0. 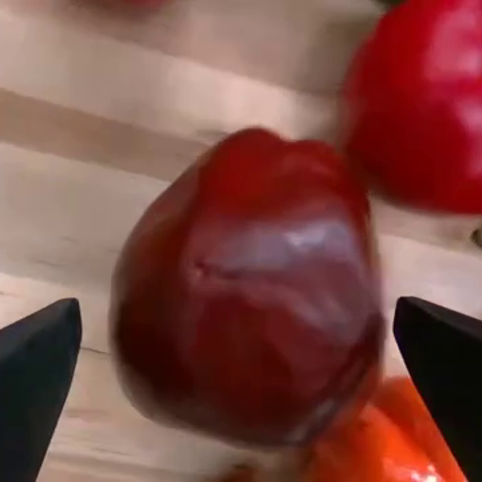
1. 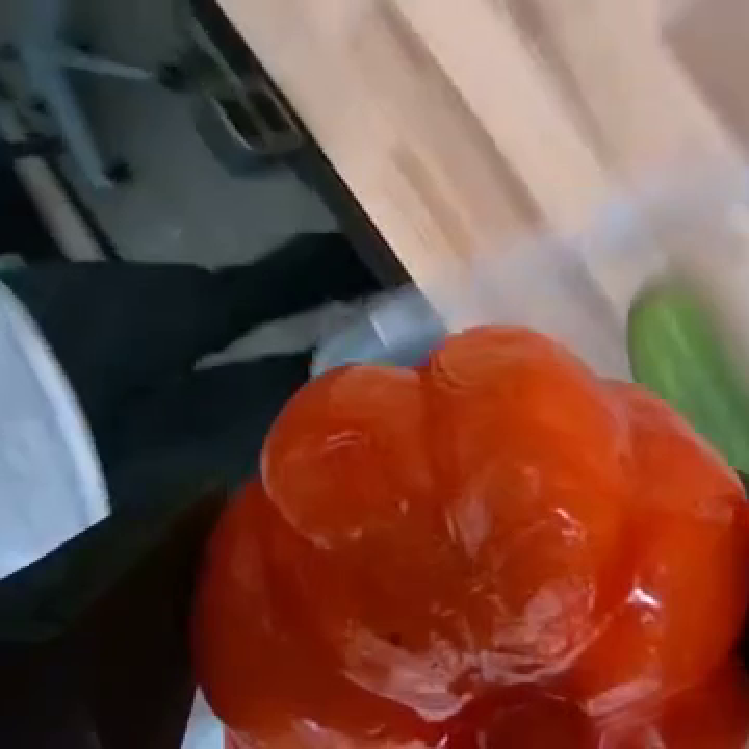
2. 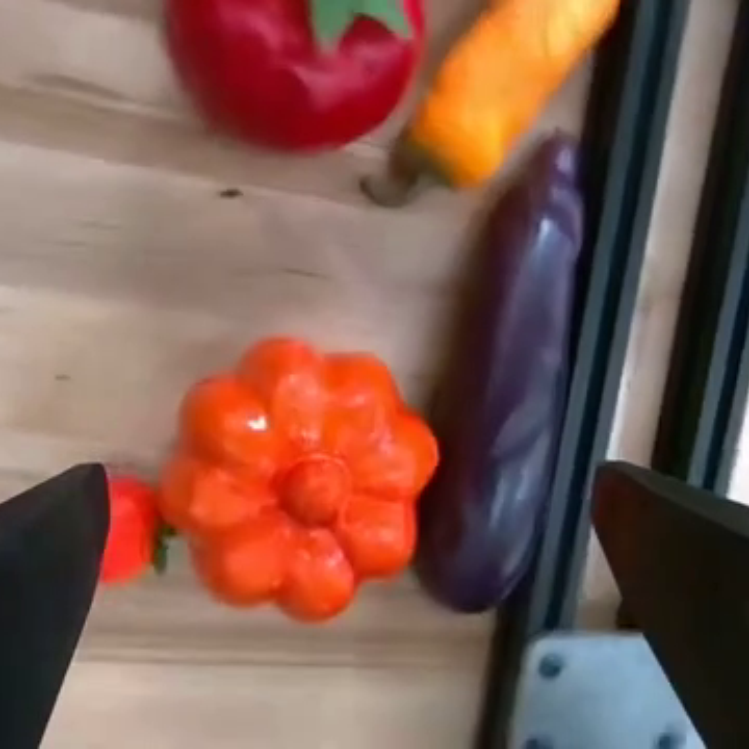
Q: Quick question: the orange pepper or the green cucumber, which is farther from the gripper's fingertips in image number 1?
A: the green cucumber
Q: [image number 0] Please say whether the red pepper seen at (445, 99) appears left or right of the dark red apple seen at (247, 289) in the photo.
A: right
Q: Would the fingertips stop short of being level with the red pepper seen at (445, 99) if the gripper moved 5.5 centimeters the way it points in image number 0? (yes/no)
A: no
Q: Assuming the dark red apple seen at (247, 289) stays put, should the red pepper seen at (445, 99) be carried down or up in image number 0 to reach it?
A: down
